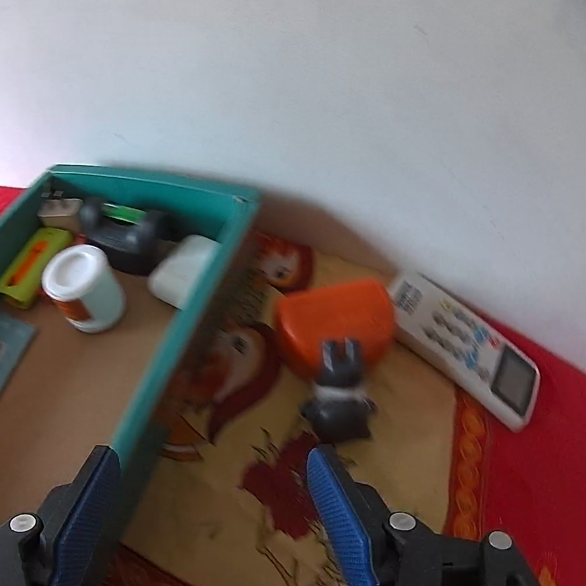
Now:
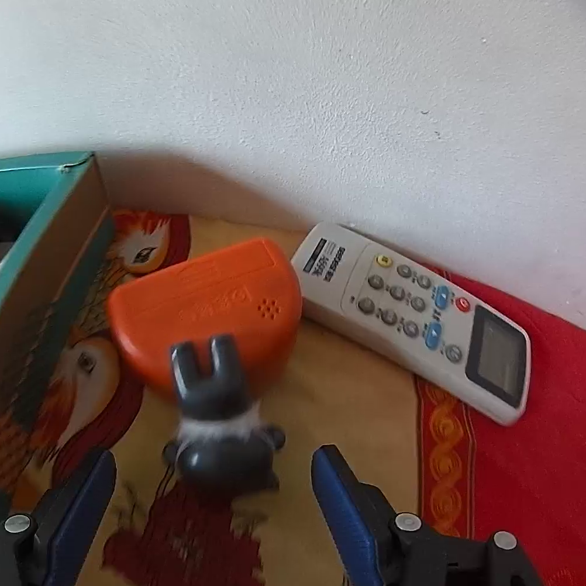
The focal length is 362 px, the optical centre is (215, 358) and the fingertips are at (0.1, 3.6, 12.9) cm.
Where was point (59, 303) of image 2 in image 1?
[223, 298]
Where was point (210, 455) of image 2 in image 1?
[337, 410]
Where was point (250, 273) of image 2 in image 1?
[368, 302]
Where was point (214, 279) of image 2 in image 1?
[347, 301]
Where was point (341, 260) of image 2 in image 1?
[417, 300]
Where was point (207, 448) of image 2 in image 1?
[336, 405]
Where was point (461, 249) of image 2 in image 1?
[499, 303]
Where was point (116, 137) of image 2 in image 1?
[274, 182]
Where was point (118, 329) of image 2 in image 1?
[285, 324]
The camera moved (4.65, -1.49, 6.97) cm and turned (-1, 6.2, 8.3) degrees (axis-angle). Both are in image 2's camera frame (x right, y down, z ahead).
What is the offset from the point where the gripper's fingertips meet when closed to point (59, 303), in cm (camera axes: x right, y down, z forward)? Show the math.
Same point in image 1: (223, 298)
Lens distortion: too large to triangulate
Estimated depth: about 14.7 cm
Right of the camera: about -6.8 cm
Down from the camera: about -2.4 cm
Offset = (right, down, depth) - fingertips = (-6.8, -2.4, 14.7) - (0.1, 3.6, 12.9) = (-6.9, -6.0, 1.8) cm
Between the fingers? no
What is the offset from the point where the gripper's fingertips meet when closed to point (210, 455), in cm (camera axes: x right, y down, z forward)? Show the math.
Same point in image 1: (337, 410)
Lens distortion: too large to triangulate
Estimated depth: about 11.1 cm
Right of the camera = (x - centre x) * depth / focal length = (210 - 215) * 11.1 / 362 = -0.2 cm
Down from the camera = (y - centre y) * depth / focal length = (455 - 358) * 11.1 / 362 = 3.0 cm
Offset = (right, down, depth) - fingertips = (-0.2, 3.0, 11.1) - (0.1, 3.6, 12.9) = (-0.3, -0.6, -1.8) cm
Between the fingers? maybe
